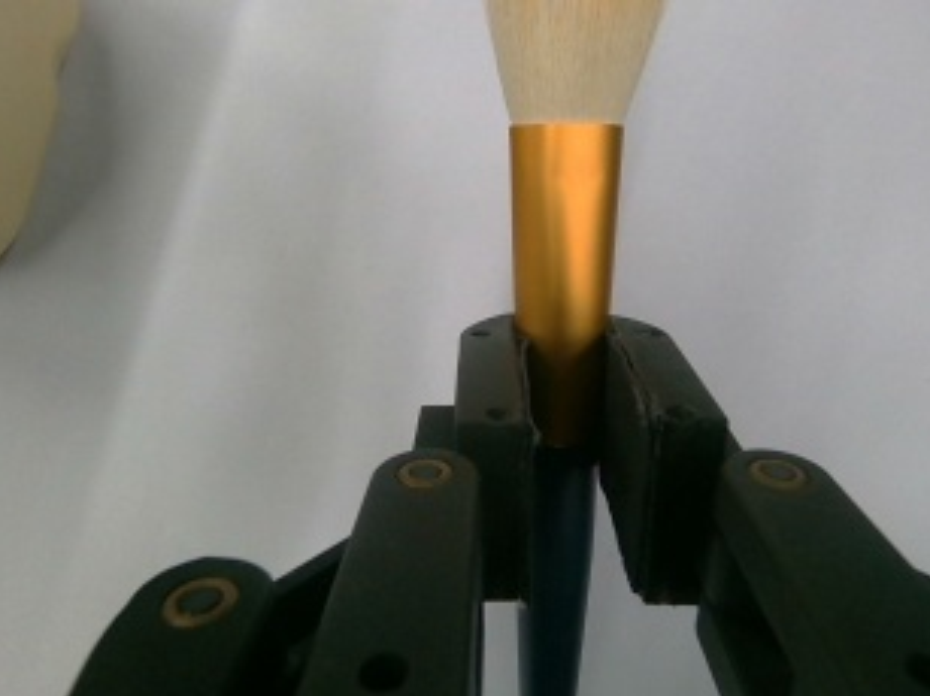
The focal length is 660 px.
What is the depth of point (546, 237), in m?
0.081
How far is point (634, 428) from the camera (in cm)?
7.9
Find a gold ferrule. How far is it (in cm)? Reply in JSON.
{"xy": [567, 155], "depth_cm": 7.6}
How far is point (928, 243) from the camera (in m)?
0.175
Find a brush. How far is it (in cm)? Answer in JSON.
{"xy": [571, 43], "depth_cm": 7.2}
